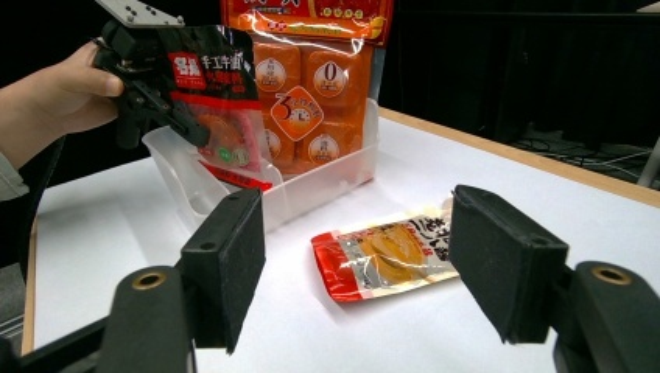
The sauce pouch near (385, 252) and the point at (614, 216) are 23.2 centimeters apart.
The point at (240, 294) is at a depth of 7.8 centimeters.
The direct distance between the point at (610, 108) and the point at (638, 193) works out to 176.5 centimeters.
The sauce pouch near (385, 252) lies at roughly 27.8 centimeters from the camera.
